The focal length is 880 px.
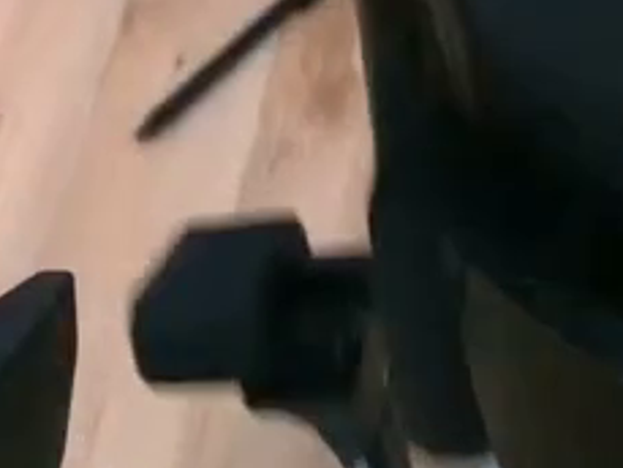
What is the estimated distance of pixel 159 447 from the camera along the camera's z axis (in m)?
0.347

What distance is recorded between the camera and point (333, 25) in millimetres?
449

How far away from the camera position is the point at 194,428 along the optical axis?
35.0 cm

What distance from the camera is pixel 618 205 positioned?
137mm

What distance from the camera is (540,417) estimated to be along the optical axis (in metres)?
0.092

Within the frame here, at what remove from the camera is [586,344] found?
0.288 ft

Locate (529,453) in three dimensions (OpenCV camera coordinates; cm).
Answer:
(2.1, 2.2, 9.4)

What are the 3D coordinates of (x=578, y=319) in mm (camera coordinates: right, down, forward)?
(27, 9, 95)

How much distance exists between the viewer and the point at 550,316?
95mm

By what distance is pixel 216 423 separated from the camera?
35.0cm

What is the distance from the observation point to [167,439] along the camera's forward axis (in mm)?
349
